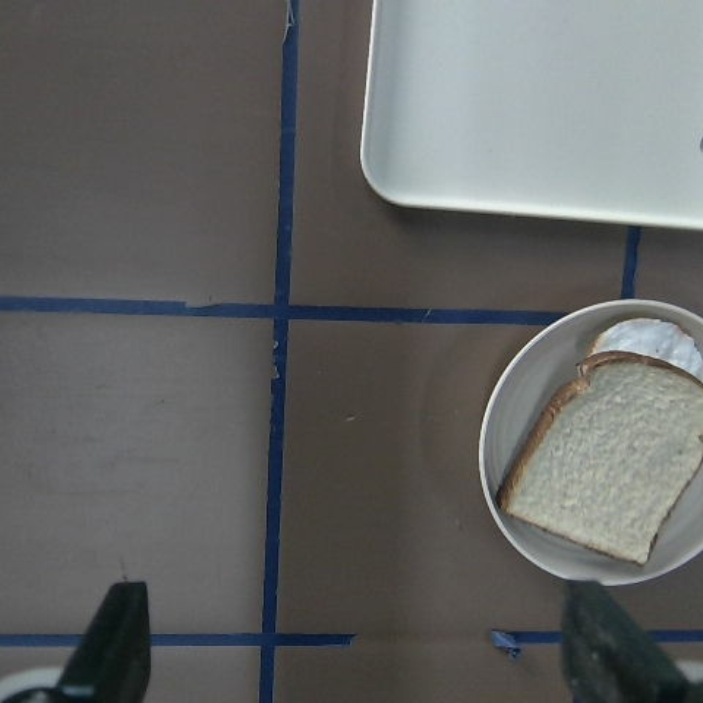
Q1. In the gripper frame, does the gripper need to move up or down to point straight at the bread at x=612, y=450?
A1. down

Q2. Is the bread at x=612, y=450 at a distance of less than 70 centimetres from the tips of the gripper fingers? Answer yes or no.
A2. yes

